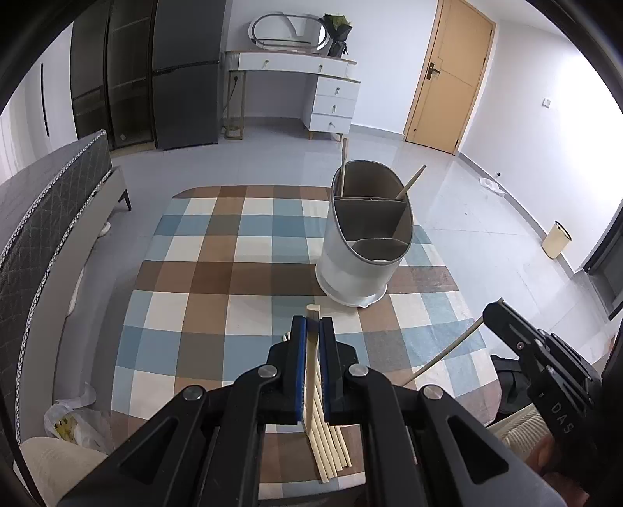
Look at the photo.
1. whats closer to the camera the checked cloth at (218, 281) or the white oval utensil holder at (358, 269)
white oval utensil holder
2. Tell me the distance from the viewpoint to the spot at pixel (239, 113). Give it in cm. Digits only.
175.1
3. how far away is the spot at pixel (156, 146) from the camera in this shot
Give it in cm. Digits only.
140.8
4. How far is the white oval utensil holder at (358, 269) located from the checked cloth at (218, 281)? Give it in cm. Digits only.
20.9
5. Tell me how far into the scene the spot at pixel (467, 148) sits, measured from the camera. Give it in cm. Digits only.
236.6
6. Between the spot at pixel (342, 187) and the spot at pixel (482, 165), which is nearer the lens?
spot at pixel (342, 187)
7. From where this photo was taken, how far away is the spot at pixel (471, 256)? Give it in cm. Digits only.
108.1
8. Quick one: depth of the spot at pixel (410, 395)? Give it in cm. Digits only.
6.8
